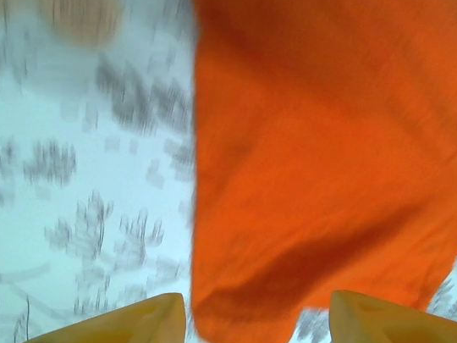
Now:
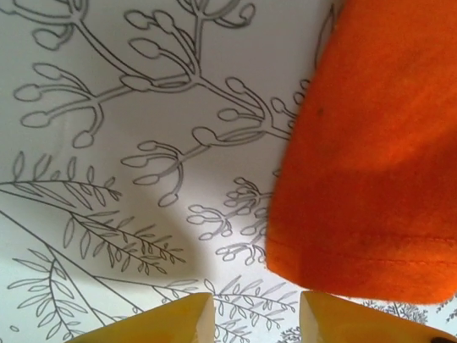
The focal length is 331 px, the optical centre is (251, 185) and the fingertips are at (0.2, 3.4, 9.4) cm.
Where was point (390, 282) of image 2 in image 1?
[250, 339]
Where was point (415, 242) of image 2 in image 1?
[255, 322]
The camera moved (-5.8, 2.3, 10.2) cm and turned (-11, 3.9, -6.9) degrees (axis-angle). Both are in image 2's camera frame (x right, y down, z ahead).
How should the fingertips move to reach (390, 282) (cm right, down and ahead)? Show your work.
In image 1: (250, 339)
Lens distortion: small
Without the rotation = (250, 339) rotated by (11, -3.9, 6.9) degrees = (215, 265)
Parallax in x = 215 - 390 = -175 px
Pixels from centre = 215 - 251 = -36 px
Depth = (focal length * move right - pixels from centre * move ahead) / parallax = (331 * (-5.8) - (-36) * 10.2) / (-175) = (-1919.8 - (-367.2)) / (-175) = -1552.6 / (-175) = 8.9 cm
Right of the camera = (x - centre x) * depth / focal length = (390 - 251) * 8.9 / 331 = 3.7 cm
Down from the camera = (y - centre y) * depth / focal length = (282 - 185) * 8.9 / 331 = 2.6 cm
From the fingertips = (right, down, depth) - fingertips = (3.7, 2.6, 8.9) - (0.2, 3.4, 9.4) = (3.5, -0.8, -0.5) cm
Between the fingers? maybe
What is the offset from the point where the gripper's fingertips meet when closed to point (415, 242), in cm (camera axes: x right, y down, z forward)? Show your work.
In image 1: (255, 322)
Lens distortion: small
Without the rotation = (255, 322) rotated by (11, -3.9, 6.9) degrees = (221, 251)
Parallax in x = 221 - 415 = -194 px
Pixels from centre = 221 - 251 = -30 px
Depth = (focal length * move right - pixels from centre * move ahead) / parallax = (331 * (-5.8) - (-30) * 10.2) / (-194) = (-1919.8 - (-306)) / (-194) = -1613.8 / (-194) = 8.3 cm
Right of the camera = (x - centre x) * depth / focal length = (415 - 251) * 8.3 / 331 = 4.1 cm
Down from the camera = (y - centre y) * depth / focal length = (242 - 185) * 8.3 / 331 = 1.4 cm
From the fingertips = (right, down, depth) - fingertips = (4.1, 1.4, 8.3) - (0.2, 3.4, 9.4) = (3.9, -2.0, -1.1) cm
Between the fingers? no
